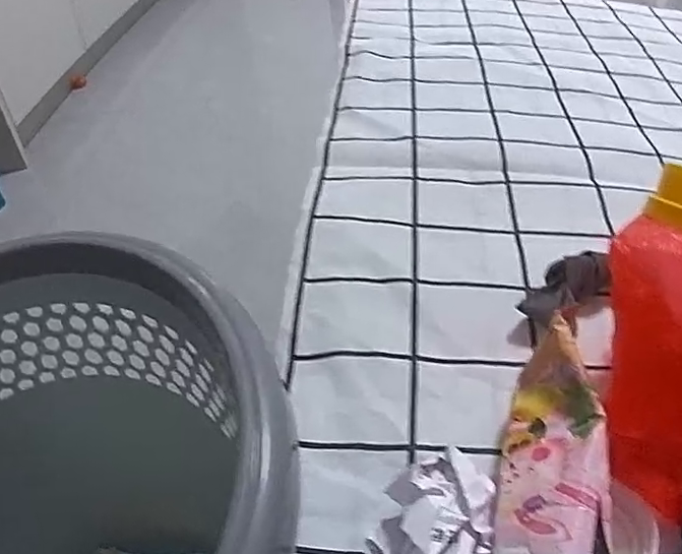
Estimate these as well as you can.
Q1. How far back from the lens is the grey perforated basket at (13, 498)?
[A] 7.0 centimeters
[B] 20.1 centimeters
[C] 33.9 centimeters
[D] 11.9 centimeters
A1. [C] 33.9 centimeters

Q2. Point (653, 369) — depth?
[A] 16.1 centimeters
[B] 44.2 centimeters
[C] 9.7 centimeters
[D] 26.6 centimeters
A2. [A] 16.1 centimeters

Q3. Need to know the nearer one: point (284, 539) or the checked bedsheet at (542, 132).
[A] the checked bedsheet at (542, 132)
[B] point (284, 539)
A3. [B] point (284, 539)

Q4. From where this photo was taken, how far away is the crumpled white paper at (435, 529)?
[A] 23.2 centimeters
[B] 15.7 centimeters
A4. [B] 15.7 centimeters

